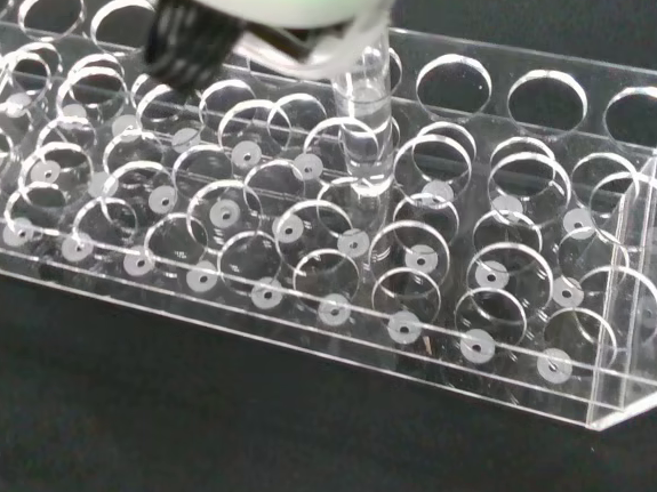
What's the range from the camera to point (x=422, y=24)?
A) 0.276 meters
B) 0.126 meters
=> A
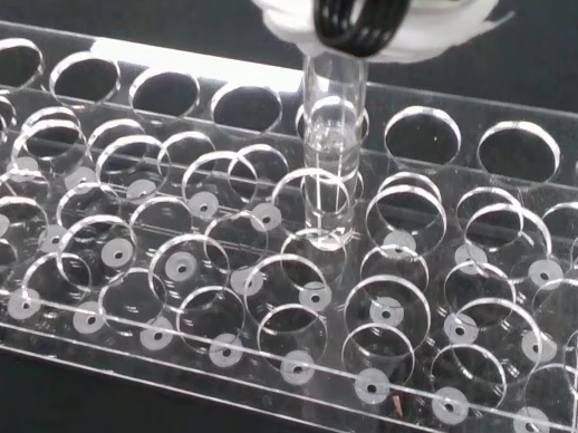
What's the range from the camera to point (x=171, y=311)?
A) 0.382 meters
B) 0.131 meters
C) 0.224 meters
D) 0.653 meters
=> C
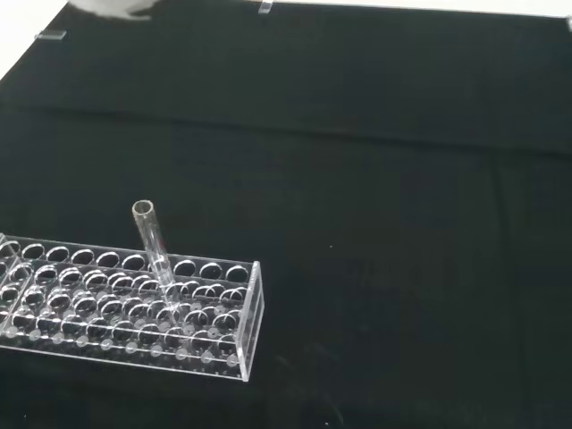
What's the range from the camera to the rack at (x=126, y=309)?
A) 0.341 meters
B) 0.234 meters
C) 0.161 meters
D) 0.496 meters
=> D
